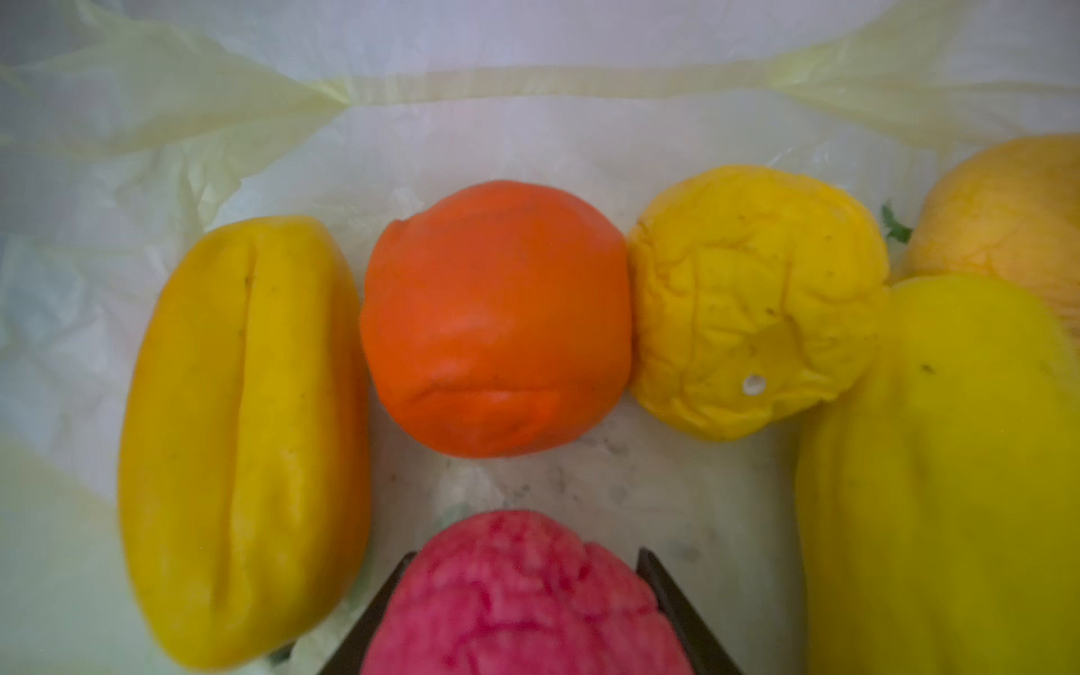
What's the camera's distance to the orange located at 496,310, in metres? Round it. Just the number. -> 0.08
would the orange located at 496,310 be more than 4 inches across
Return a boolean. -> false
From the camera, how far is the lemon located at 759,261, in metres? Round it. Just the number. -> 0.08
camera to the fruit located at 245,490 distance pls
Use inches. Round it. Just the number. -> 3
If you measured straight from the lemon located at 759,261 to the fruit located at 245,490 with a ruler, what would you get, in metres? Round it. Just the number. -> 0.13
